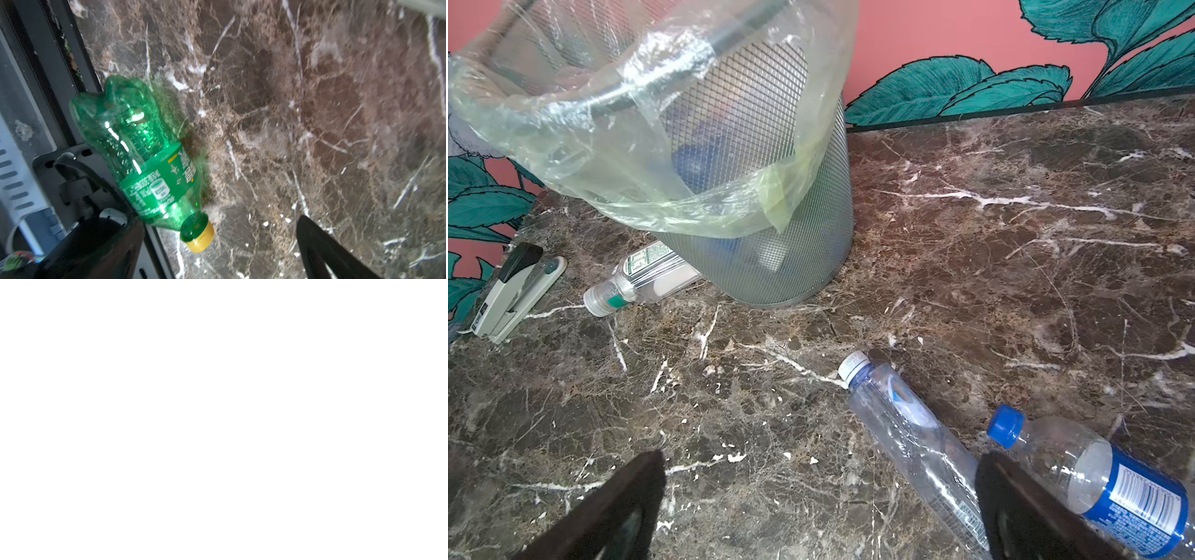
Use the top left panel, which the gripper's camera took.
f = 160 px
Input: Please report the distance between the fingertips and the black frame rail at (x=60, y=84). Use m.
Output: 0.19 metres
